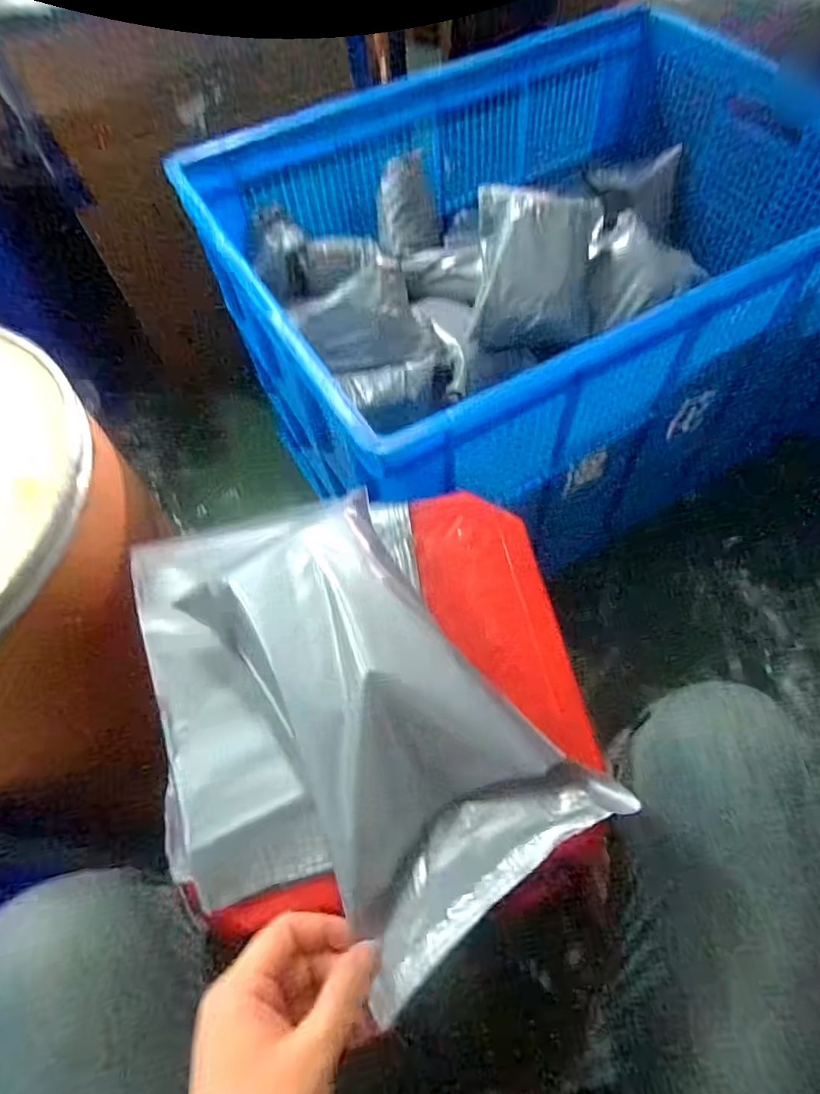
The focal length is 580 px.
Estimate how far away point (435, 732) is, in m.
0.331
